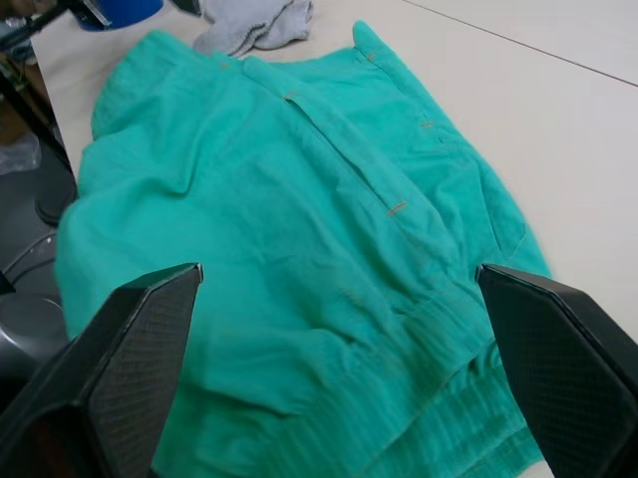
Work out how far the shorts located at [298, 250] is from the camera's viewpoint.
A: 43 cm B: 19 cm C: 29 cm
-> B: 19 cm
Is it more than 10 cm from the camera to pixel [461, 187]?
A: No B: Yes
-> B: Yes
Measure pixel [461, 187] to the shorts located at [298, 250], straight line.
A: 31 cm B: 10 cm C: 17 cm
-> B: 10 cm
Pixel [171, 112] — depth?
A: 140 cm B: 29 cm C: 64 cm D: 307 cm
-> B: 29 cm
Okay, pixel [206, 113] versus pixel [461, 457]: which one's closer to the camera?
A: pixel [461, 457] B: pixel [206, 113]
-> A: pixel [461, 457]
